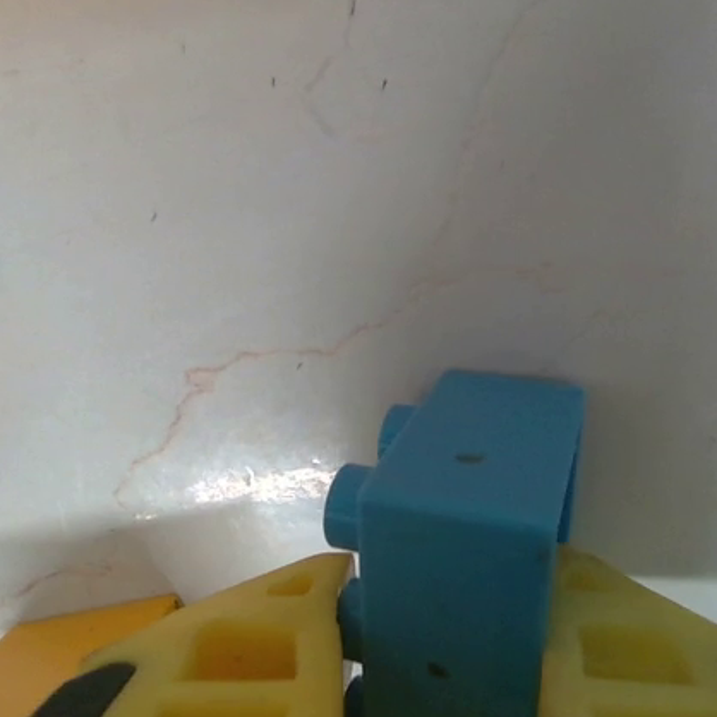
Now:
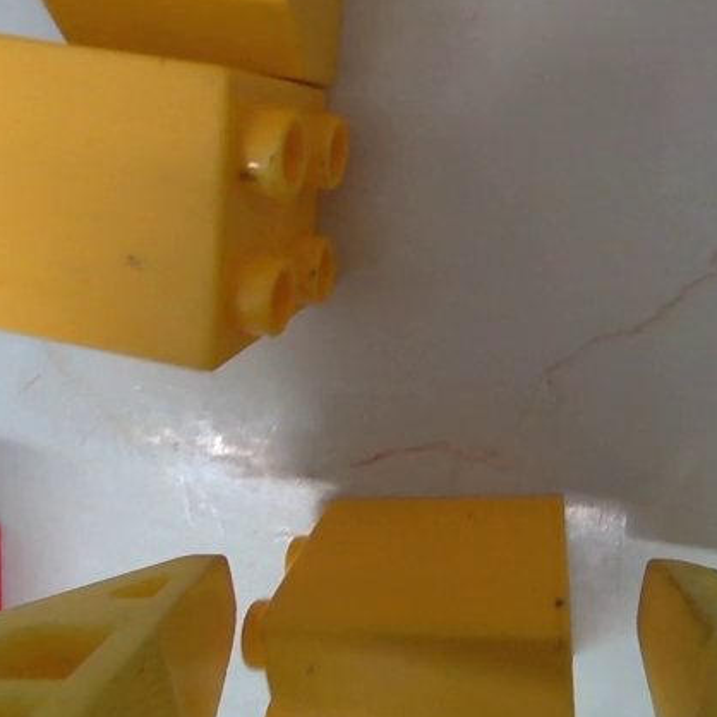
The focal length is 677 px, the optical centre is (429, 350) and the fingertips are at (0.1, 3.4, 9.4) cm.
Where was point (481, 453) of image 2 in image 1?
[100, 569]
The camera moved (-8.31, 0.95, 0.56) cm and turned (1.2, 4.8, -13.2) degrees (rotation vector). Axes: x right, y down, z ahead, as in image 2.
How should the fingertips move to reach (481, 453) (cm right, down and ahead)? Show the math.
Same point in image 1: (100, 569)
Lens distortion: small
Without the rotation = (100, 569) rotated by (-1.2, -4.8, 13.2) degrees = (-21, 503)
Parallax in x = -21 - 481 = -502 px
Pixels from centre = -21 - 429 = -450 px
Depth = (focal length * move right - pixels from centre * move ahead) / parallax = (677 * (-8.31) - (-450) * 0.56) / (-502) = (-5625.87 - (-252)) / (-502) = -5373.87 / (-502) = 10.7 cm
Right of the camera = (x - centre x) * depth / focal length = (481 - 429) * 10.7 / 677 = 0.8 cm
Down from the camera = (y - centre y) * depth / focal length = (453 - 350) * 10.7 / 677 = 1.6 cm
From the fingertips = (right, down, depth) - fingertips = (0.8, 1.6, 10.7) - (0.1, 3.4, 9.4) = (0.7, -1.8, 1.3) cm
Between the fingers? no
